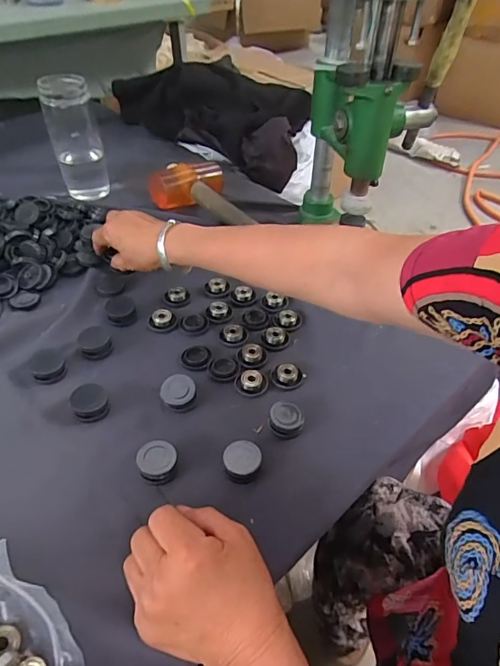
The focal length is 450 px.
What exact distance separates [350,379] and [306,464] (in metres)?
0.115

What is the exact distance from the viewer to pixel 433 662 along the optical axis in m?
0.333

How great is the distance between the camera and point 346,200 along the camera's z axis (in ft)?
1.824

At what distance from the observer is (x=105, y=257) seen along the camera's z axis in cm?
60.3

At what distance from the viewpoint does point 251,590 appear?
284mm

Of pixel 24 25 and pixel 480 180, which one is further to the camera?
pixel 480 180

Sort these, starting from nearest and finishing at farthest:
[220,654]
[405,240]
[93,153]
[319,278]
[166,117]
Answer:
[220,654] → [405,240] → [319,278] → [93,153] → [166,117]

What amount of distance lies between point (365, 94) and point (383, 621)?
54.1cm

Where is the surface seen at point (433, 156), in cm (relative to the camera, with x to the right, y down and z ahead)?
(85.9, -82.0, 211.3)

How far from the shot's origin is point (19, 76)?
0.991m

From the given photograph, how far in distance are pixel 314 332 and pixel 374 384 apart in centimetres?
9.4

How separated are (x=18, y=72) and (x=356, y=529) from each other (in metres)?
1.081

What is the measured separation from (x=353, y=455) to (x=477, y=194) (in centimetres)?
180.5

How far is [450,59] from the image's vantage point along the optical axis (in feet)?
1.629

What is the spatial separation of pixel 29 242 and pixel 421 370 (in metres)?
0.497

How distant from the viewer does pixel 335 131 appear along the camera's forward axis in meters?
0.533

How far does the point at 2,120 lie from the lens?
0.949m

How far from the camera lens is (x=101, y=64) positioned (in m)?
1.060

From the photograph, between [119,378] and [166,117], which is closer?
[119,378]

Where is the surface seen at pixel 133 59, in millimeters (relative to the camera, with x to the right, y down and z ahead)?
(-263, -623, 1081)

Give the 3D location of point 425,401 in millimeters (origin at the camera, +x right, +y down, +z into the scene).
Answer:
(181, 71, 454)

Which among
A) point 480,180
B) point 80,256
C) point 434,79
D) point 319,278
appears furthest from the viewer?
point 480,180

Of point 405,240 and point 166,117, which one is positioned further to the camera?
point 166,117
